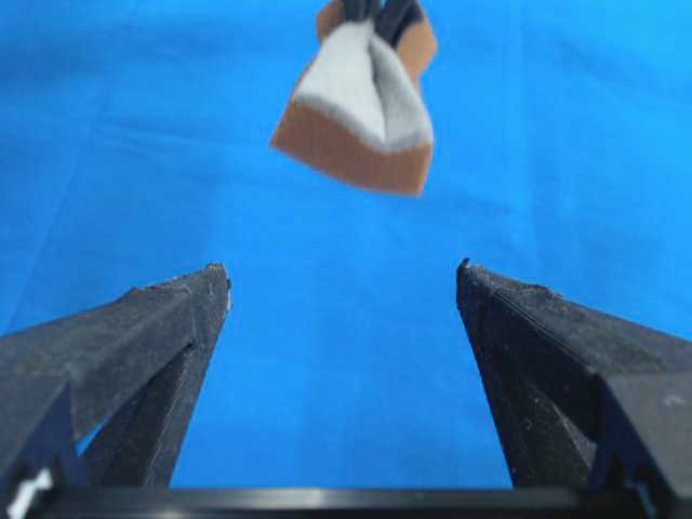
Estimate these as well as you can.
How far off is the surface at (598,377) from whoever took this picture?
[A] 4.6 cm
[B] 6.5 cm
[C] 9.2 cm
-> C
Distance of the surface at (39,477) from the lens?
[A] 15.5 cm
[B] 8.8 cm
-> B
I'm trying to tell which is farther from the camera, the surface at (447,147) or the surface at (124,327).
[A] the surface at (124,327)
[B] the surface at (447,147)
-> B
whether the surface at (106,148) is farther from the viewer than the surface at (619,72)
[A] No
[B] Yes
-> A
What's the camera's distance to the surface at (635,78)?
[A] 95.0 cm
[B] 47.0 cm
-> B
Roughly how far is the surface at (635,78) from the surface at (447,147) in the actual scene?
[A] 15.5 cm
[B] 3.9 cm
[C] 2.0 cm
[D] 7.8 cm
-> A
